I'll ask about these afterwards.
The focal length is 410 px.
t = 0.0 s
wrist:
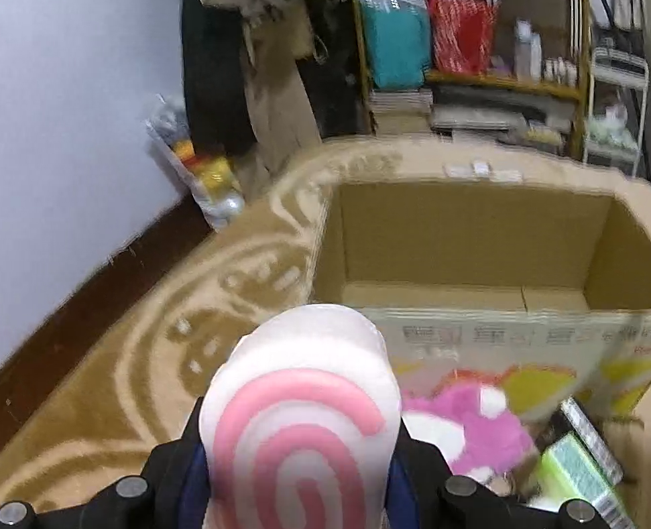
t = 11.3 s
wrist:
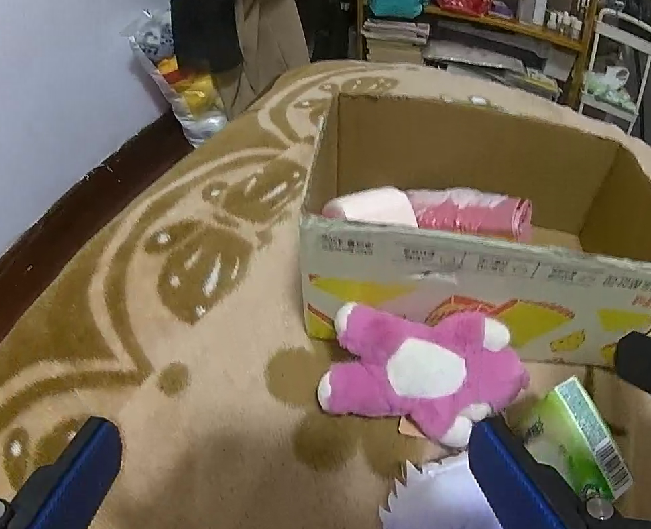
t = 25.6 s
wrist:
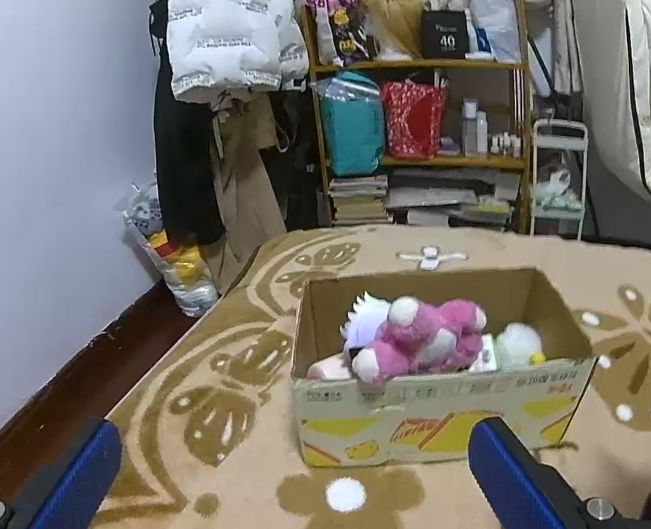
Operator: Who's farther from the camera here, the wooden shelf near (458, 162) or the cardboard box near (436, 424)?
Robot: the wooden shelf
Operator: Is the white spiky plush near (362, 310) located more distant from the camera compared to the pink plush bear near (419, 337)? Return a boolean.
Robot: true
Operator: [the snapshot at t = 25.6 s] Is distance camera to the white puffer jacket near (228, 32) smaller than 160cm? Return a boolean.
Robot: true
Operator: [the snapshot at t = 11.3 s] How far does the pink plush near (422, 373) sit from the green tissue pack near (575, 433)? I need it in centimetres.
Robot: approx. 9.3cm
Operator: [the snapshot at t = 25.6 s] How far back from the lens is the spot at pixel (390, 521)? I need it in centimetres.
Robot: approx. 27.4cm
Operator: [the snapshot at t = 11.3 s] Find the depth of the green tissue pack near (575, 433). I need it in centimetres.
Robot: approx. 17.6cm
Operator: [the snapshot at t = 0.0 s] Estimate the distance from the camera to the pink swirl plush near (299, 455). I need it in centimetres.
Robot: approx. 8.6cm
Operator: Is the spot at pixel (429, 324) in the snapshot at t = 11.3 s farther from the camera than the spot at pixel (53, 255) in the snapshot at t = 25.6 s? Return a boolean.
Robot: false
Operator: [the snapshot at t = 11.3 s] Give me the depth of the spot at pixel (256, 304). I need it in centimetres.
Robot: approx. 29.0cm
